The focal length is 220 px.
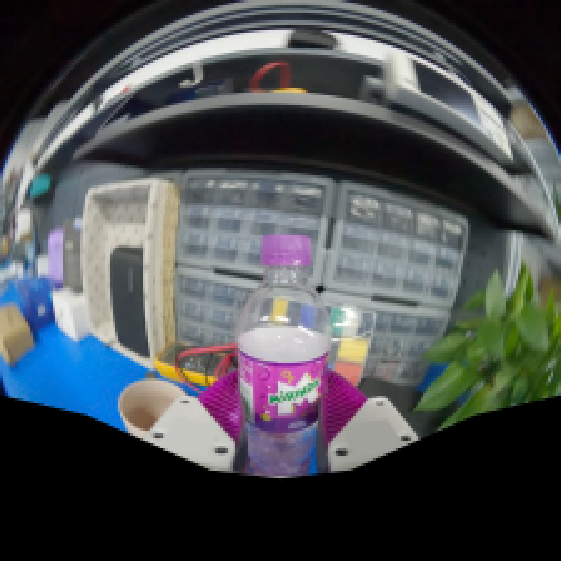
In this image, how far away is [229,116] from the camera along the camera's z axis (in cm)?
22.8

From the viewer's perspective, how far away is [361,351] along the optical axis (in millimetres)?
318

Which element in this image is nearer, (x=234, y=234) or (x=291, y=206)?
(x=291, y=206)

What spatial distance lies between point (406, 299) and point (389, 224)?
0.454 ft

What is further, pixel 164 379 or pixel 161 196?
pixel 164 379

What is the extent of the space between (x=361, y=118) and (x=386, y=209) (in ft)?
0.560

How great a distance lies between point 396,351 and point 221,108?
498mm

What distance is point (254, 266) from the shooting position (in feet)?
1.235

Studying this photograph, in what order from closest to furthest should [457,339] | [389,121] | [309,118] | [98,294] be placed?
1. [389,121]
2. [309,118]
3. [457,339]
4. [98,294]

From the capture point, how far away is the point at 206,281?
0.395m

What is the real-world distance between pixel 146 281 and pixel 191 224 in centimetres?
13.5

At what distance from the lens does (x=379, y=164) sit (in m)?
0.343

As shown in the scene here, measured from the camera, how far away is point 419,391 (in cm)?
27.7

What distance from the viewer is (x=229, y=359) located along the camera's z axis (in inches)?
14.35

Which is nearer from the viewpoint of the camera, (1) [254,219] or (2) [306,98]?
(2) [306,98]

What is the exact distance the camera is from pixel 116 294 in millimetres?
331

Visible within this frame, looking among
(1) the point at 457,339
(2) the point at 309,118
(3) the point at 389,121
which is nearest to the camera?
(3) the point at 389,121

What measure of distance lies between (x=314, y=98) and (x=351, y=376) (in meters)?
0.394

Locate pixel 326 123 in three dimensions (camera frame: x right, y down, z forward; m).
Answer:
(0.059, -0.201, 0.226)

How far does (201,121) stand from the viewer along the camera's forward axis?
24.0cm

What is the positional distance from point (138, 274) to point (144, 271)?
2.3 centimetres

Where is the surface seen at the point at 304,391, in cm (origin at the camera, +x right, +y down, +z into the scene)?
(1.2, 5.8, 10.3)

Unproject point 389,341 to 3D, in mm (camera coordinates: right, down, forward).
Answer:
(207, 119, 371)
